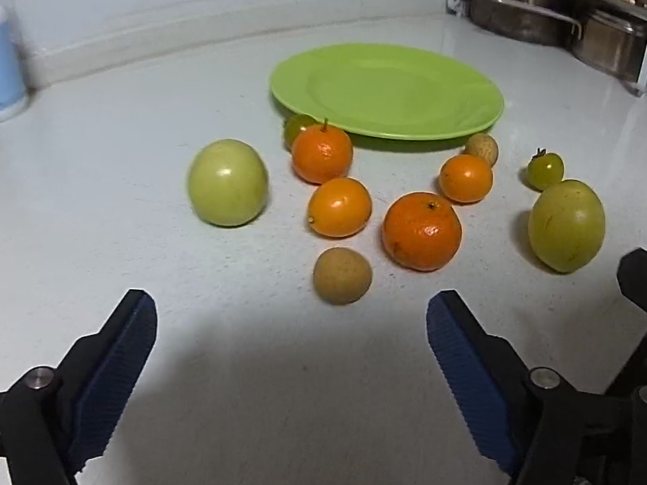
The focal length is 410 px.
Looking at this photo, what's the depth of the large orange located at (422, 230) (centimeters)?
approximately 19.2 centimeters
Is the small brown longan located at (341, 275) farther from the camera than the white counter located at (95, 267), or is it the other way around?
the white counter
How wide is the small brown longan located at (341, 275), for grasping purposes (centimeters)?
approximately 2.8 centimeters
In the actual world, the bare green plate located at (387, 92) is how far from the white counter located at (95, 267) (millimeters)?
approximately 294 millimeters
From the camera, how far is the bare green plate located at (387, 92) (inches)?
approximately 14.9 inches
